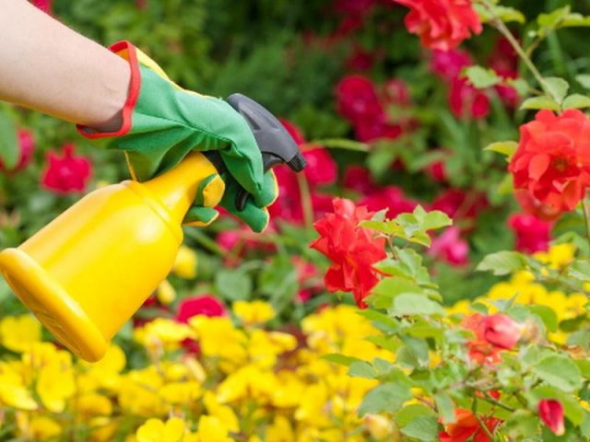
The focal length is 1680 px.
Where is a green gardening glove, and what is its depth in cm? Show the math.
Pixel: (183, 133)
Endpoints: (112, 49), (270, 203)
Apparent span = √((270 − 112)² + (203 − 49)²) = 221 px
Real span ≈ 18.8 cm
Depth = focal length × real span ÷ apparent span = 1680 × 18.8 ÷ 221 = 142.9 cm
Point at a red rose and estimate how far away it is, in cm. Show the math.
Pixel: (349, 250)
Endpoints: (338, 198), (361, 308)
Apparent span = √((361 − 338)² + (308 − 198)²) = 112 px
Real span ≈ 9.4 cm
Depth = focal length × real span ÷ apparent span = 1680 × 9.4 ÷ 112 = 141.0 cm
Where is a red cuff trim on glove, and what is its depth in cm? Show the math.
Pixel: (131, 98)
Endpoints: (106, 136), (135, 47)
Apparent span = √((135 − 106)² + (136 − 47)²) = 94 px
Real span ≈ 7.9 cm
Depth = focal length × real span ÷ apparent span = 1680 × 7.9 ÷ 94 = 141.2 cm
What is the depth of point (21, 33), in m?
1.324
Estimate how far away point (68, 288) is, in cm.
138.3
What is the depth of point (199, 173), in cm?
146.5
